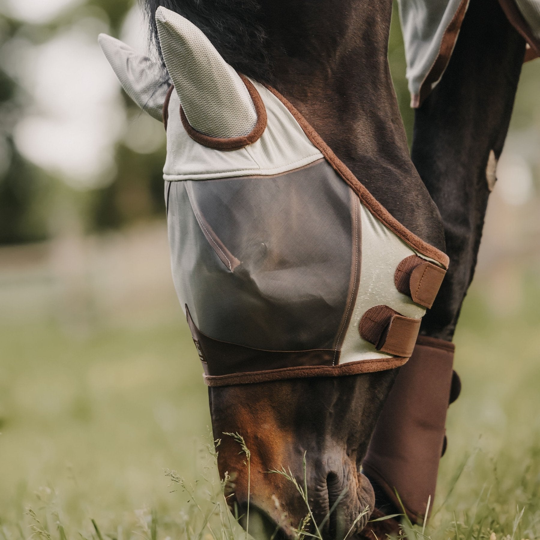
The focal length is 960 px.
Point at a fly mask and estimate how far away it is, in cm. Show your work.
Location: (272, 226)
Opposite edges: (102, 34), (369, 369)
Apparent span = √((369 - 102)² + (369 - 34)²) = 428 px
Actual span ≈ 49.4 cm
Depth = focal length × actual span / apparent span = 960 × 49.4 / 428 = 110.8 cm
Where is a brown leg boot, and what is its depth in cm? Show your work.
Location: (413, 431)
Opposite edges: (382, 522), (436, 339)
Apparent span = √((436 - 382)² + (522 - 339)²) = 191 px
Actual span ≈ 25.7 cm
Depth = focal length × actual span / apparent span = 960 × 25.7 / 191 = 129.2 cm
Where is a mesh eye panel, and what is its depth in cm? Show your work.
Location: (265, 256)
Opposite edges: (170, 224), (348, 284)
Apparent span = √((348 - 170)² + (284 - 224)²) = 188 px
Actual span ≈ 21.5 cm
Depth = focal length × actual span / apparent span = 960 × 21.5 / 188 = 109.8 cm
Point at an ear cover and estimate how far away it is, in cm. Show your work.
Location: (204, 80)
Opposite edges: (159, 7), (240, 136)
Apparent span = √((240 - 159)² + (136 - 7)²) = 152 px
Actual span ≈ 16.7 cm
Depth = focal length × actual span / apparent span = 960 × 16.7 / 152 = 105.5 cm
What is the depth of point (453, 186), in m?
1.32
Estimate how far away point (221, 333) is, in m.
1.11
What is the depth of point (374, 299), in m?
1.14
